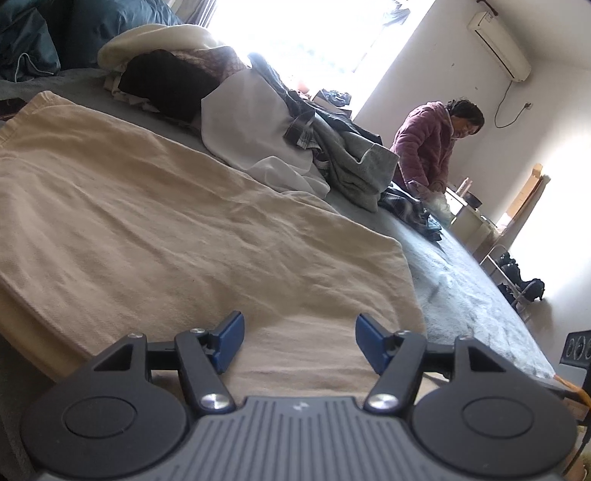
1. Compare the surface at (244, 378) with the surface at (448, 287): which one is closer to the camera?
The surface at (244, 378).
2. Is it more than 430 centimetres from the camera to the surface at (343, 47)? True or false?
False.
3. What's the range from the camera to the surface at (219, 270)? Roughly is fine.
17 centimetres.
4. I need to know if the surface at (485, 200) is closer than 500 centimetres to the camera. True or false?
True.
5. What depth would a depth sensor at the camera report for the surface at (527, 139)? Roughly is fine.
176 centimetres.
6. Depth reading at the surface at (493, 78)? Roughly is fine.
188 centimetres.
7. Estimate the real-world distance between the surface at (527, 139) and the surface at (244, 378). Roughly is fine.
281 centimetres.
